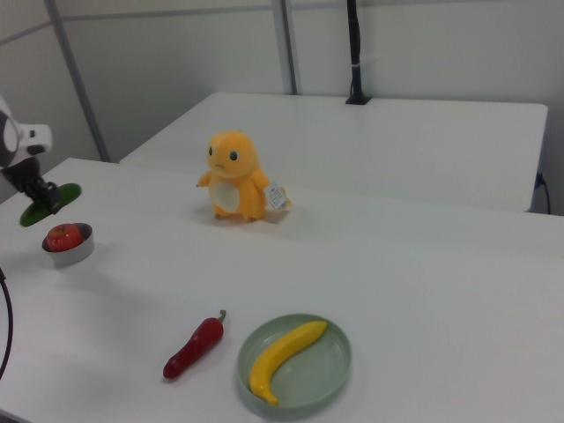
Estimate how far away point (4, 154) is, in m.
0.954
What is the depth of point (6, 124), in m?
0.968
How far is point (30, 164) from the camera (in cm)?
110.7
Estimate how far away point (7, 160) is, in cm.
96.6
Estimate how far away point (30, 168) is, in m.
1.109
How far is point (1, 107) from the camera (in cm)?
100.2
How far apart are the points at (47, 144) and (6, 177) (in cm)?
12.3
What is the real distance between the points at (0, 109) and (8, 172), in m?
0.147
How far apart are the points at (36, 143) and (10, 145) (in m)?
0.099
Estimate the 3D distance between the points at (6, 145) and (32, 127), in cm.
14.9
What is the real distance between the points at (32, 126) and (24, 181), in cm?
11.6
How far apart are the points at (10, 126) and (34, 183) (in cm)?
18.2
